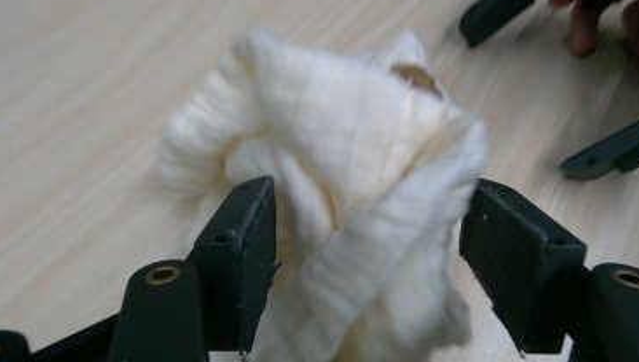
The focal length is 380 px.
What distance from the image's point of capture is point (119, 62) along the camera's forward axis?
200 millimetres

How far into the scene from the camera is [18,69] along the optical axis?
19.5 cm

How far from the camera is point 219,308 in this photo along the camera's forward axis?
7.2 centimetres

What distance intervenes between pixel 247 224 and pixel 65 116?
0.151 m

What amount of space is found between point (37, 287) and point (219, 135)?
8.8 cm

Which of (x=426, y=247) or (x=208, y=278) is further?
(x=426, y=247)

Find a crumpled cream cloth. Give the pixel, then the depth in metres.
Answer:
[351, 172], 0.103 metres

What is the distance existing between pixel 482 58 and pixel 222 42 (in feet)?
0.481

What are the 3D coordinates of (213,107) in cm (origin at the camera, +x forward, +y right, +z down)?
(13.1, -3.6, -2.5)

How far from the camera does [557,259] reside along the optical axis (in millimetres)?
67

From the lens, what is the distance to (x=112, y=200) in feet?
0.526

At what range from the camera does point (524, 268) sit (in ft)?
0.239

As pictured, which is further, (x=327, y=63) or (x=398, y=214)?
(x=327, y=63)

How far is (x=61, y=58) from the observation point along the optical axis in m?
0.199

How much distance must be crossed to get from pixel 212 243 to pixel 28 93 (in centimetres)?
17.6

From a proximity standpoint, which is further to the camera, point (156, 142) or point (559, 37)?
point (559, 37)

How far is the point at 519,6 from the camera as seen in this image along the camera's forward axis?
0.199 m

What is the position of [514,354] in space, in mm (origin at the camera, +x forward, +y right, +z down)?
(134, 71, 63)
